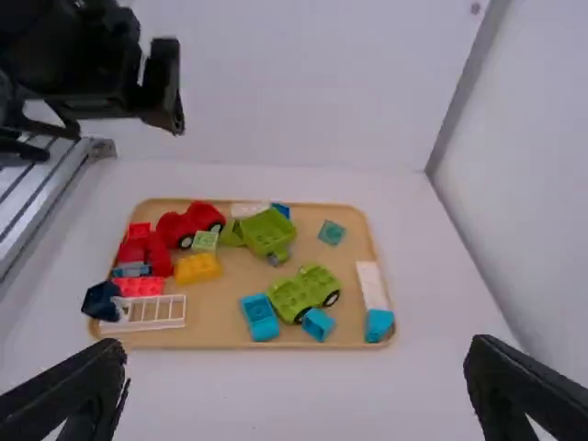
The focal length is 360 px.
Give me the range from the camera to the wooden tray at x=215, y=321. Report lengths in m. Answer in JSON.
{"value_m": 0.451}
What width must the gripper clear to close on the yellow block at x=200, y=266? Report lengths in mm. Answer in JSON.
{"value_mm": 37}
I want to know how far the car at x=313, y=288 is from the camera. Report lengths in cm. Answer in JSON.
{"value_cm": 47.4}
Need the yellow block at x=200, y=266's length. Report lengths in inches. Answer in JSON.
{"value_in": 2.3}
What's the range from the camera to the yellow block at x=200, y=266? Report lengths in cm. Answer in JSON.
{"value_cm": 48.6}
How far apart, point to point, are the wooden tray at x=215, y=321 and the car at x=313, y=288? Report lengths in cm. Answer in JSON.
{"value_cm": 13.1}
